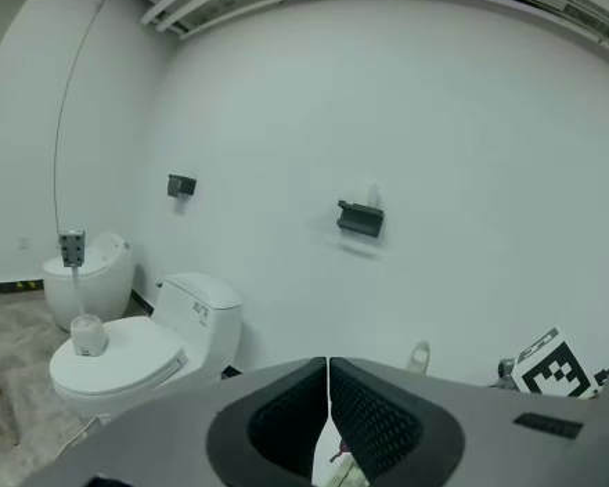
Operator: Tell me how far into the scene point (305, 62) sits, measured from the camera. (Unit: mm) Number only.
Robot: 937
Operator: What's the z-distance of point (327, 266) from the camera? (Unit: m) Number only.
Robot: 0.871
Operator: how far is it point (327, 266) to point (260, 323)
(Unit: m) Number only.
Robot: 0.468
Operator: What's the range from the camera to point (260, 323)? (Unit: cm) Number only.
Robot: 101.8
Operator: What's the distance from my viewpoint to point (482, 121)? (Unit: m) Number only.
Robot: 0.600
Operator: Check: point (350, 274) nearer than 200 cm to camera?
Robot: yes
